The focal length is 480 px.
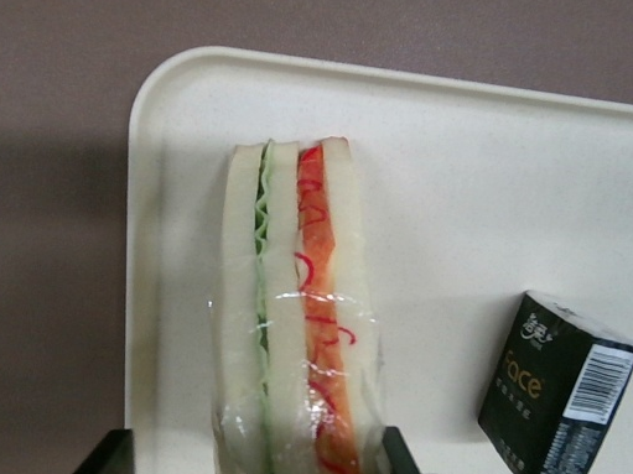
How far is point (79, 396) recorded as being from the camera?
21.9 cm

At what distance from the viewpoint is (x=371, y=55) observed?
20.2 cm

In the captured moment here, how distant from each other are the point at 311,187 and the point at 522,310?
123 mm

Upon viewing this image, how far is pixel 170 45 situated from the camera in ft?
0.638

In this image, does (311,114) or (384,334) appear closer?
(311,114)

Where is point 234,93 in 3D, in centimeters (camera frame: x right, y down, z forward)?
(-3.3, -5.9, 19.9)

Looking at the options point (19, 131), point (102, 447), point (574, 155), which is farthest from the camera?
point (574, 155)

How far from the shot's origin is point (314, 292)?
0.141 meters

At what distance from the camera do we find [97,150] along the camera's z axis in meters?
0.199

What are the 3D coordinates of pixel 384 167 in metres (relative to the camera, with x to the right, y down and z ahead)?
(0.030, -0.030, 0.211)

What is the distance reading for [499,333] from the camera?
23.2cm

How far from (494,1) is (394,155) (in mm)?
76

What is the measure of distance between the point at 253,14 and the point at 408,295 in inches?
5.43

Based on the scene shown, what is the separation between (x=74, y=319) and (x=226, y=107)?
0.114m

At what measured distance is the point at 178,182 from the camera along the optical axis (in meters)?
0.203

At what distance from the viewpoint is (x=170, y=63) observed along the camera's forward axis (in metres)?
0.190

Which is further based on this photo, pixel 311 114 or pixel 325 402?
pixel 311 114

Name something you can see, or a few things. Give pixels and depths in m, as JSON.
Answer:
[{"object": "small black box", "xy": [556, 395], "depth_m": 0.181}, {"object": "sandwich", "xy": [292, 345], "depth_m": 0.134}]
